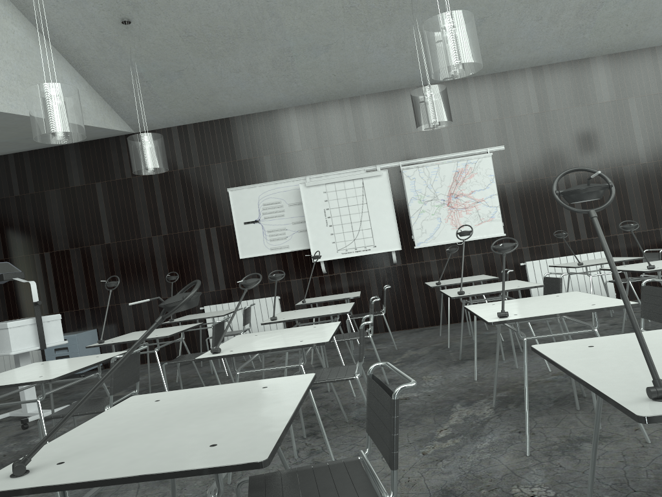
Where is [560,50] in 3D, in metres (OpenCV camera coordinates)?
(2.98, -2.57, 7.45)

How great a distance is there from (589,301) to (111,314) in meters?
6.82

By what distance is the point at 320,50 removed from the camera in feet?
22.7

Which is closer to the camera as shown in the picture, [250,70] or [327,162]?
[250,70]

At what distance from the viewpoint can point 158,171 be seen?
614 centimetres

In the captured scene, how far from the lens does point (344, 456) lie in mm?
3113

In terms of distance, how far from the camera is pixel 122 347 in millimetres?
8103

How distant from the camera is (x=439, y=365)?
5.10 meters

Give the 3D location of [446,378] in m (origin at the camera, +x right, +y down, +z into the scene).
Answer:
(0.92, 1.04, 4.57)

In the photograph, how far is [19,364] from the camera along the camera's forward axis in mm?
5182

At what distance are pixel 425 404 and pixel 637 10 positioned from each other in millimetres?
5761

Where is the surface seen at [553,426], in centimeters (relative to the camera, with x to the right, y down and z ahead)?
(121, 96, 311)

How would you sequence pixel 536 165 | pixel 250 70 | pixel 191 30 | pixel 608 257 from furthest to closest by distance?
pixel 536 165 → pixel 250 70 → pixel 191 30 → pixel 608 257

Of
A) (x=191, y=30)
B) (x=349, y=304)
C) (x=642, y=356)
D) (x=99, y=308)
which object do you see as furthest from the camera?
(x=99, y=308)

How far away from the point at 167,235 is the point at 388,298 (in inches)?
126

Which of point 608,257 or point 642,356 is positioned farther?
point 642,356

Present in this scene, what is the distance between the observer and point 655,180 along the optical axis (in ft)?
24.6

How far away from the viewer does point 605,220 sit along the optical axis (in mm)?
7533

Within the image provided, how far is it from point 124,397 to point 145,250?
493 cm

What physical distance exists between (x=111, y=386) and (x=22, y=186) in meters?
6.23

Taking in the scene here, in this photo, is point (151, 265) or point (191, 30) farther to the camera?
point (151, 265)

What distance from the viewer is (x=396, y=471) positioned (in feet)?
4.95

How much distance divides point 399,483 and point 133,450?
1.59 metres
